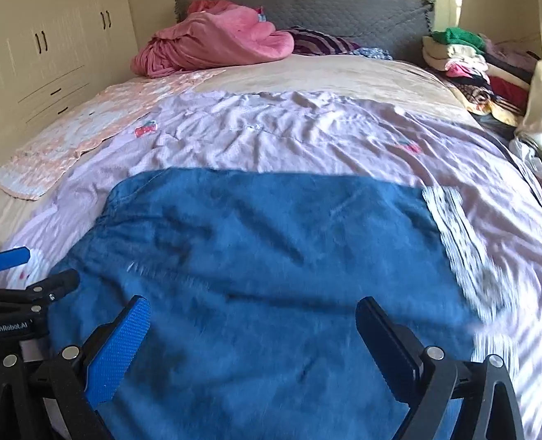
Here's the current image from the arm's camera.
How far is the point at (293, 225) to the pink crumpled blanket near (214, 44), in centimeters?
I'd say 118.5 centimeters.

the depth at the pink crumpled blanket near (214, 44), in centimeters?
Its depth is about 100.8 centimeters.

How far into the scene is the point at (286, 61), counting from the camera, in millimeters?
Roughly 1126 millimeters from the viewpoint.

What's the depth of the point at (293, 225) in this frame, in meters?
Its depth is about 0.267 meters.

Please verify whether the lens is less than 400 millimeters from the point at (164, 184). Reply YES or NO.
YES

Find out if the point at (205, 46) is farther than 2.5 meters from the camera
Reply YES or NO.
NO

